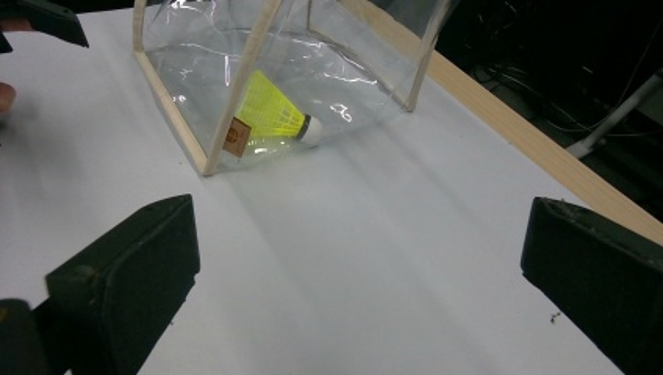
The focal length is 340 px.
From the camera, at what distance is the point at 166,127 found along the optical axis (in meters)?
0.32

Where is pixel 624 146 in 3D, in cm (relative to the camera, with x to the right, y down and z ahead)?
(128.2, -17.9, 147.2)

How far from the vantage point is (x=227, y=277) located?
0.793 ft

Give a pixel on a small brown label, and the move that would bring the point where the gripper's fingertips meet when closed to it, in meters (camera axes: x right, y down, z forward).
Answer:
(236, 136), offset (-0.085, -0.047, 0.164)

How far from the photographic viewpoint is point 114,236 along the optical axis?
0.07 metres

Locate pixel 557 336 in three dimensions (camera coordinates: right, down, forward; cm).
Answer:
(17.0, 11.3, 25.4)

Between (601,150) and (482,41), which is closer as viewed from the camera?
(601,150)

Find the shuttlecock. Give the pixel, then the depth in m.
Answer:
(274, 117), 0.303 m

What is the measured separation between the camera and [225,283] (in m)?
0.24

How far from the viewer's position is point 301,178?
0.31 m

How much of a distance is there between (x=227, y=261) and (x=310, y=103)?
0.659 ft

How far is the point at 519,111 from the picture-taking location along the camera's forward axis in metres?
1.51

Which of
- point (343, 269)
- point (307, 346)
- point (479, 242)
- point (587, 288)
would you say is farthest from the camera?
point (479, 242)

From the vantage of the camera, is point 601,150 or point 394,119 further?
point 601,150

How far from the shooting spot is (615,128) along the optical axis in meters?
1.37

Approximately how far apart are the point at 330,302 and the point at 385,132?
19.8cm

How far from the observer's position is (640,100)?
3.979ft

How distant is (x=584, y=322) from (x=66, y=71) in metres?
0.45

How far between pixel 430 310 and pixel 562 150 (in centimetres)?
31.9
